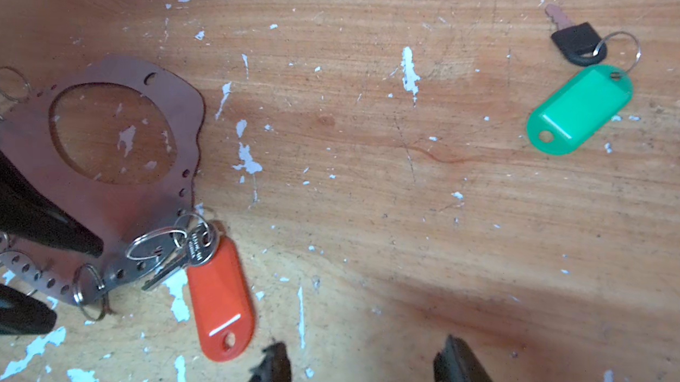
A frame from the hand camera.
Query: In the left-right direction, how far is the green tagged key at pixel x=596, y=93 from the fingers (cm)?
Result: 9.4 cm right.
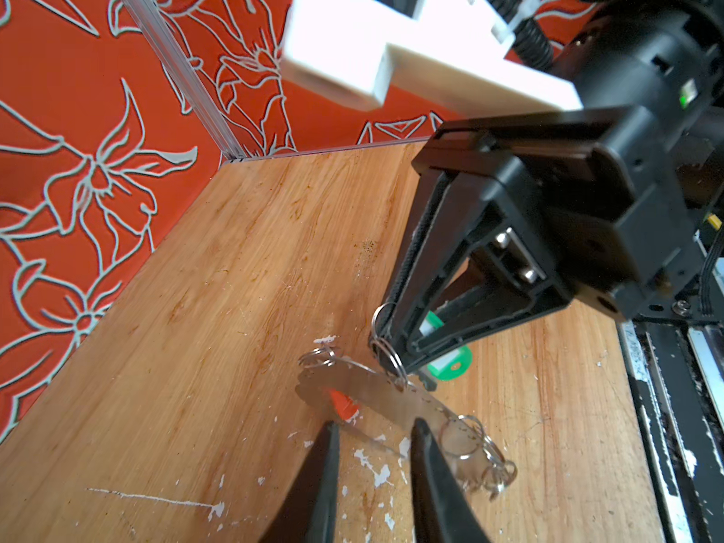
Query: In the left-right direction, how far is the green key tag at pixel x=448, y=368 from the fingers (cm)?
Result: 3.8 cm right.
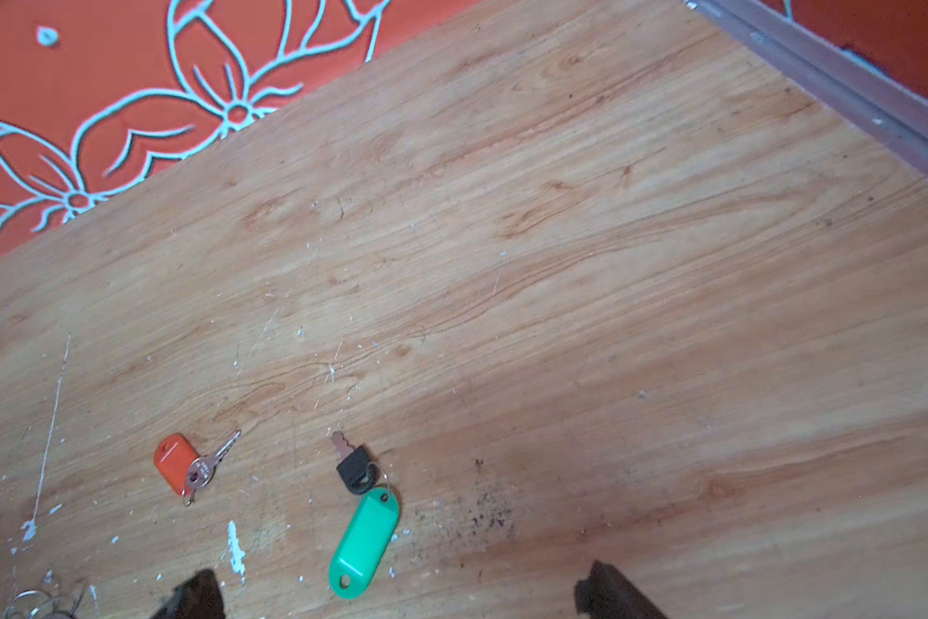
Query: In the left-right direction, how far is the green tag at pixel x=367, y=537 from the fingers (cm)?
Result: 2.1 cm left.
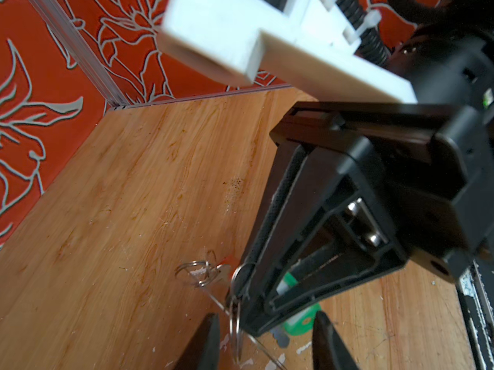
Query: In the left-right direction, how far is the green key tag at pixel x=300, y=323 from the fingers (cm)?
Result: 2.0 cm right.
